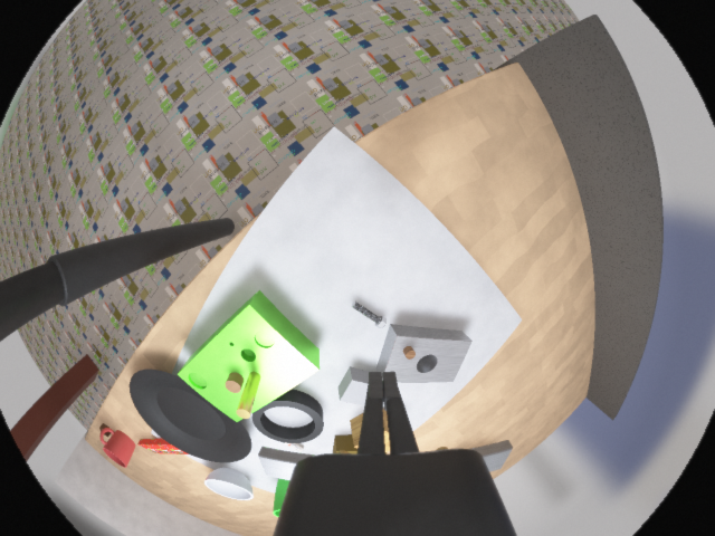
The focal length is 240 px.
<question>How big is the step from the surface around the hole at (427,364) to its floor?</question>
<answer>1 inch</answer>
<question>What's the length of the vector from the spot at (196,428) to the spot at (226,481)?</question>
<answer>5 inches</answer>
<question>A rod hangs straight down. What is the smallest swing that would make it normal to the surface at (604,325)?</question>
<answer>90°</answer>
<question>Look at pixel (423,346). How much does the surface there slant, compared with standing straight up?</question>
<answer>90°</answer>
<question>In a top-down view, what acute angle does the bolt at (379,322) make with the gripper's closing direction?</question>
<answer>38°</answer>
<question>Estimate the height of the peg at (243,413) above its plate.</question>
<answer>2 inches</answer>
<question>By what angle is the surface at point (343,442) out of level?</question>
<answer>90°</answer>
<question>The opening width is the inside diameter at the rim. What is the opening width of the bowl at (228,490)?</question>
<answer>4 inches</answer>
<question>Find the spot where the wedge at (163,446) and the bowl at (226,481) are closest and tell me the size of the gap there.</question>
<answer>2 inches</answer>
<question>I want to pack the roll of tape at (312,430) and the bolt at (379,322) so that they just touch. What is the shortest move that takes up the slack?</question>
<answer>5 inches</answer>
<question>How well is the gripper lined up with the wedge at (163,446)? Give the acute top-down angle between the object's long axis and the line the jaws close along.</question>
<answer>21°</answer>
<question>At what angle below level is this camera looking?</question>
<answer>73°</answer>
